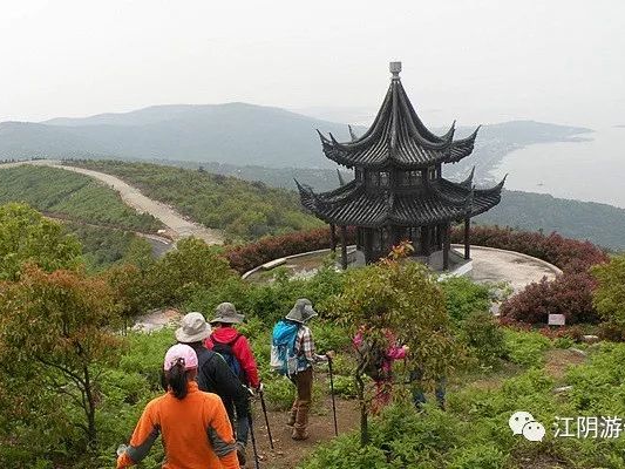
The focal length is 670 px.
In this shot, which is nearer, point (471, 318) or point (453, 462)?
point (453, 462)

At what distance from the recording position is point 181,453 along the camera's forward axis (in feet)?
15.7

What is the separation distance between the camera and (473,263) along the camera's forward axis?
25.5m

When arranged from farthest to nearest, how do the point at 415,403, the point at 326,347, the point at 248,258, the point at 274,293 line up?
the point at 248,258
the point at 274,293
the point at 326,347
the point at 415,403

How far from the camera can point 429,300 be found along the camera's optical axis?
770 centimetres

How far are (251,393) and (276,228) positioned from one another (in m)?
48.4

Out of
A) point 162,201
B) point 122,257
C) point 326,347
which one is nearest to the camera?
point 326,347

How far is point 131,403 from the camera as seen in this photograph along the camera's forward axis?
1036cm

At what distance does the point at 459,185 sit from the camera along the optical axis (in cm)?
2450

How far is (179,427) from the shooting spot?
15.5 ft

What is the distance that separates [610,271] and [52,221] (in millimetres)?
13105

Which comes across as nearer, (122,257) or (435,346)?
(435,346)

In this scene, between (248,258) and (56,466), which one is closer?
(56,466)

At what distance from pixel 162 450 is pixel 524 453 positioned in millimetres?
4369

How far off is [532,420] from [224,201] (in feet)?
178

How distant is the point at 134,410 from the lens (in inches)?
371

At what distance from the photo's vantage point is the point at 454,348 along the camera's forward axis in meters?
7.50

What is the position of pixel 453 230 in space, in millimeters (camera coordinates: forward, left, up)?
(30563, -6237, 184)

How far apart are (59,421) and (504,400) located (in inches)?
243

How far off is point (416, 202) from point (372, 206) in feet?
4.91

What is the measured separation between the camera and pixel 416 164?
21.9m

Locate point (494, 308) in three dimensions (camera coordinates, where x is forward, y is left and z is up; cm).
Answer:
(1965, -516, -212)

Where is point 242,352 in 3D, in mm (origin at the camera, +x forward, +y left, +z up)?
(6865, 725, -1213)
